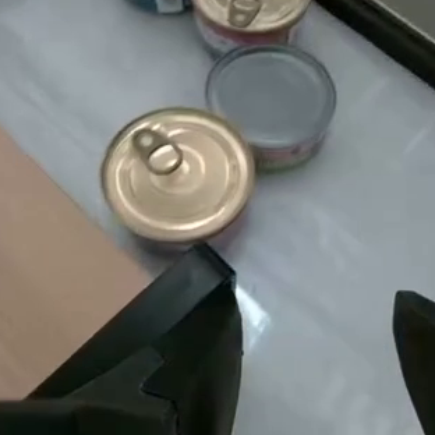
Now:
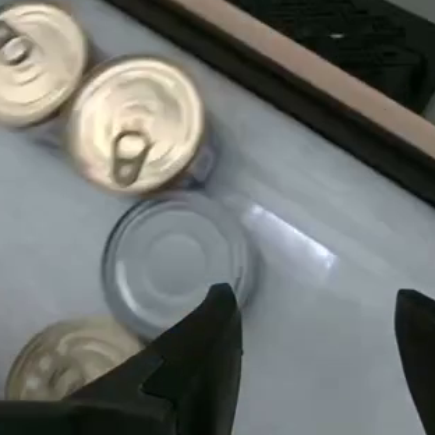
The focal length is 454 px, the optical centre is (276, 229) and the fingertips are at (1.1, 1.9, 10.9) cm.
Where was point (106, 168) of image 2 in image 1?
[223, 13]
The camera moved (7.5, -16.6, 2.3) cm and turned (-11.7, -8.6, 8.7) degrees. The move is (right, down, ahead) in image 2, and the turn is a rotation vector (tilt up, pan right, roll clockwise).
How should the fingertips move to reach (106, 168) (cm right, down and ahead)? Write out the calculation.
Same point in image 1: (223, 13)
Lens distortion: small
Without the rotation = (223, 13) rotated by (11.7, 8.6, -8.7) degrees = (246, -104)
Shift in y = -104 - 168 = -272 px
Pixels from centre = -104 - 229 = -333 px
Depth = (focal length * move down - pixels from centre * move ahead) / shift = (454 * (-16.6) - (-333) * 2.3) / (-272) = (-7536.4 - (-765.9)) / (-272) = -6770.5 / (-272) = 24.9 cm
Right of the camera = (x - centre x) * depth / focal length = (106 - 276) * 24.9 / 454 = -9.3 cm
Down from the camera = (y - centre y) * depth / focal length = (168 - 229) * 24.9 / 454 = -3.3 cm
Offset = (right, down, depth) - fingertips = (-9.3, -3.3, 24.9) - (1.1, 1.9, 10.9) = (-10.4, -5.2, 14.0) cm
If I closed now, would that point be between the fingertips? no
